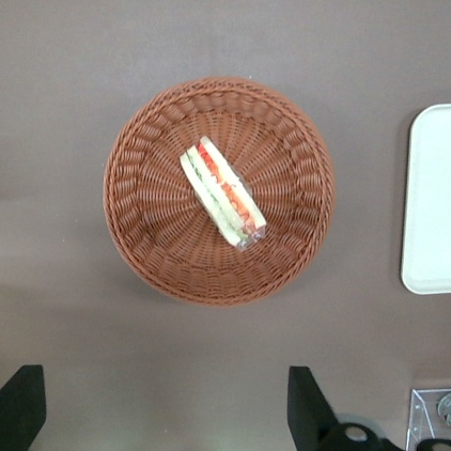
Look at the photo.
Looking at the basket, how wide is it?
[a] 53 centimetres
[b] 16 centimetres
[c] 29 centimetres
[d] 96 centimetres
c
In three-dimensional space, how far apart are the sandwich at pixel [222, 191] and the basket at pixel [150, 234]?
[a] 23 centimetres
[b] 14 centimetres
b
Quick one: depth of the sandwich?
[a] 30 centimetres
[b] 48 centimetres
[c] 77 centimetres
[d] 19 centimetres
b
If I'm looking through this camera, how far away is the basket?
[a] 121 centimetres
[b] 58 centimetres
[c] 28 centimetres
b
